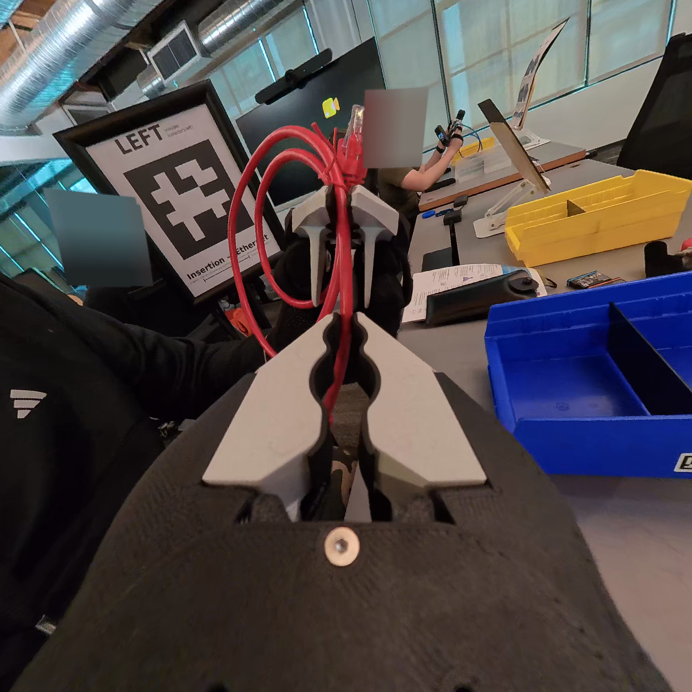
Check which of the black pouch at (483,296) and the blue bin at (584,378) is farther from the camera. the black pouch
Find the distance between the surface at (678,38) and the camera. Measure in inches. ~40.4 inches
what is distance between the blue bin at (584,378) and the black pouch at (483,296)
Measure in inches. ~10.1 inches
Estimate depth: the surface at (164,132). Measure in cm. ~47.5 centimeters
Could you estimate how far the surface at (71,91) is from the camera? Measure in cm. ~395.7 centimeters
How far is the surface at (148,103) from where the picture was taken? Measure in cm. ~45.5 centimeters
